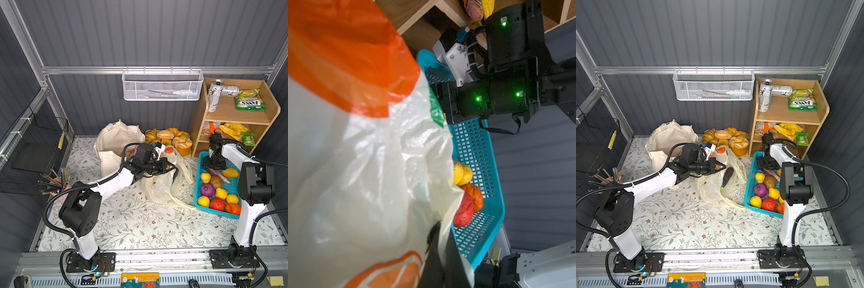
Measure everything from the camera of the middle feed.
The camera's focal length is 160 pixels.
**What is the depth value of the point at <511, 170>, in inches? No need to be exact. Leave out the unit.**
24

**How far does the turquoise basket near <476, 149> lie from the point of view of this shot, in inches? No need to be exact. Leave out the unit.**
18

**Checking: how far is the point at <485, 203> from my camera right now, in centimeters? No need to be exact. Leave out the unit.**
44

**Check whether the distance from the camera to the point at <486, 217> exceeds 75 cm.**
no

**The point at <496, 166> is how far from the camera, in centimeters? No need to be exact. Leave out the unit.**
43

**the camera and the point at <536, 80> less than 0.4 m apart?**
yes

